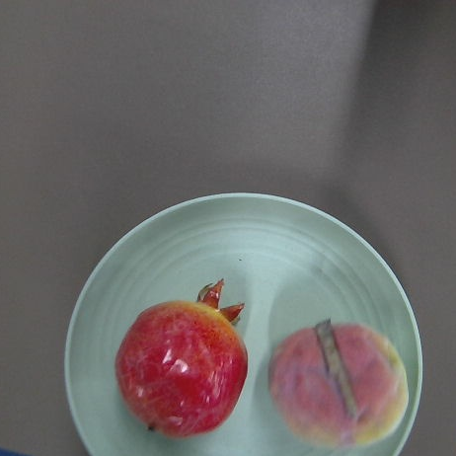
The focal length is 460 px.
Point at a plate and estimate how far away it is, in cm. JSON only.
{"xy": [301, 270], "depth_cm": 31.1}
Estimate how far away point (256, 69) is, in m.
0.31
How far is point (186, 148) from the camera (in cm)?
31.5
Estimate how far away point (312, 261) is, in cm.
30.9
